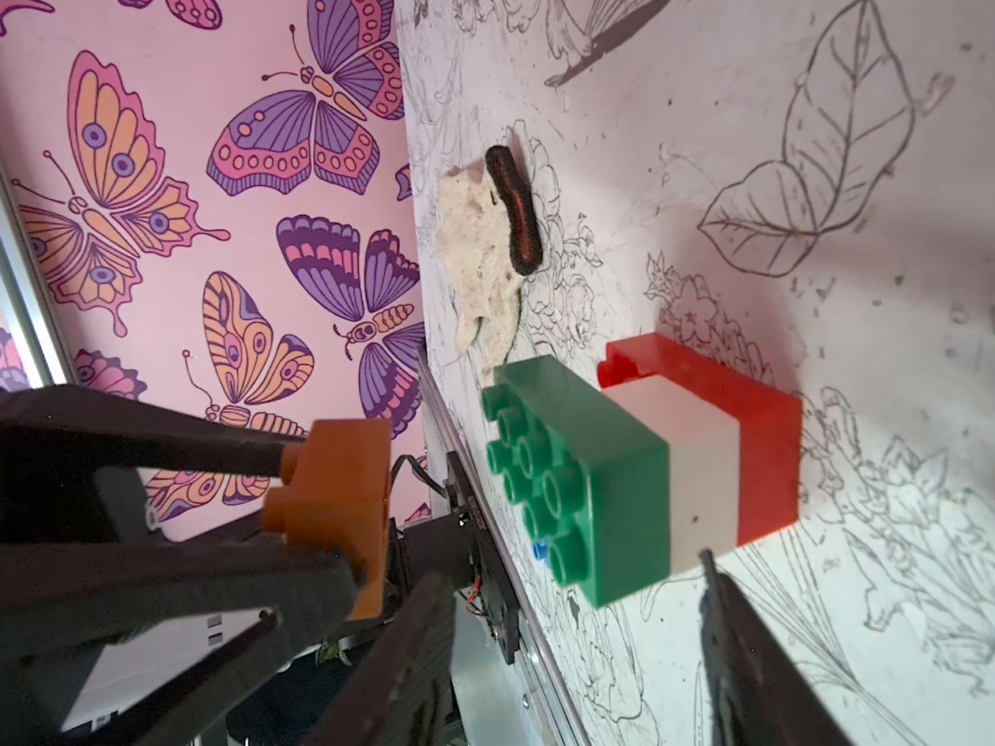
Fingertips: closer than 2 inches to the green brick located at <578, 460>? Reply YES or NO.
YES
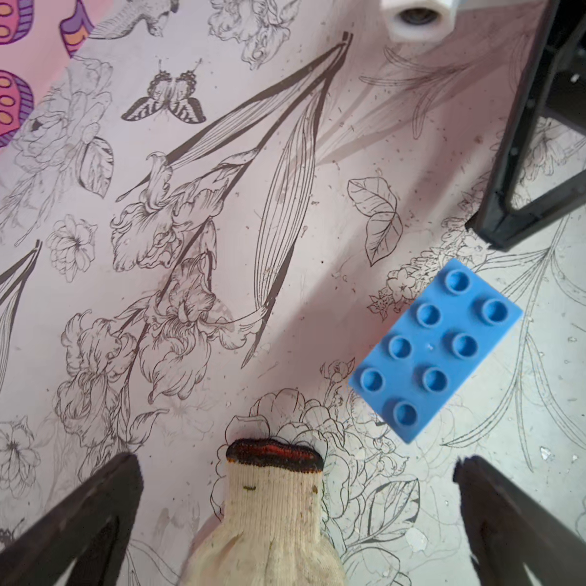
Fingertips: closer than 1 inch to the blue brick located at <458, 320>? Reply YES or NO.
NO
